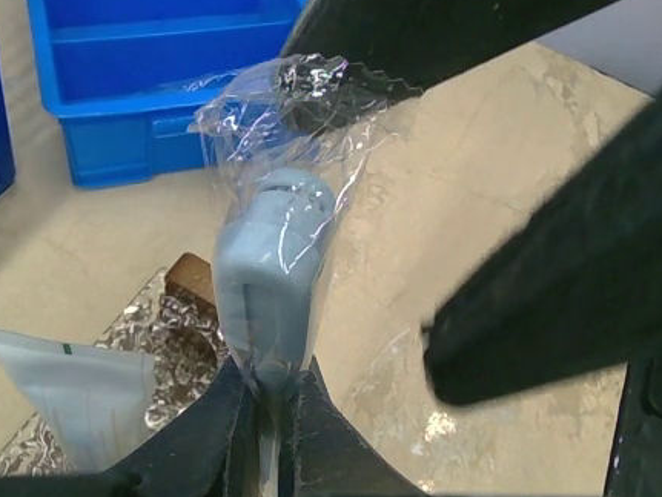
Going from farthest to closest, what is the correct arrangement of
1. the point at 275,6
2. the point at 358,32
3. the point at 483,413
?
the point at 275,6 → the point at 483,413 → the point at 358,32

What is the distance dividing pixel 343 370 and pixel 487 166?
0.232m

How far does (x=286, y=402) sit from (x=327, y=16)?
2.49 inches

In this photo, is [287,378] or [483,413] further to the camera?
[483,413]

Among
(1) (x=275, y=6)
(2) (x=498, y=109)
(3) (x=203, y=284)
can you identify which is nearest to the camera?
(3) (x=203, y=284)

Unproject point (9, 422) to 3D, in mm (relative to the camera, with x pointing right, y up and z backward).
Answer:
(-187, -102, -337)

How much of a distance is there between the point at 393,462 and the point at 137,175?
0.266m

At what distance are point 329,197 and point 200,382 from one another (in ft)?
0.705

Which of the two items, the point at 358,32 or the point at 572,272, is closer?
the point at 572,272

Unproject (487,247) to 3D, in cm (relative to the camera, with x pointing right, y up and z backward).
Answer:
(12.2, 0.0, -47.3)

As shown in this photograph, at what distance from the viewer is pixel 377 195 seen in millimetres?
478

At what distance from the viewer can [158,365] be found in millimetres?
282

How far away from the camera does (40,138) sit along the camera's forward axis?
1.448 feet

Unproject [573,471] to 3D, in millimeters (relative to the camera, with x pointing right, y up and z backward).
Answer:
(159, -147, -392)

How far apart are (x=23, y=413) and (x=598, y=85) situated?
582 mm

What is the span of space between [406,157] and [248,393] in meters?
0.419

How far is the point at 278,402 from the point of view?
0.104 meters

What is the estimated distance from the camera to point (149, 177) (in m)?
0.436

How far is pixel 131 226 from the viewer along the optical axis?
1.375ft

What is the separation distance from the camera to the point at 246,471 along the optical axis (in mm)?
75

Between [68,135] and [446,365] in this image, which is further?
[68,135]

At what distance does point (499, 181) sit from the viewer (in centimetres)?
51.3

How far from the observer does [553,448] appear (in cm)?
39.7
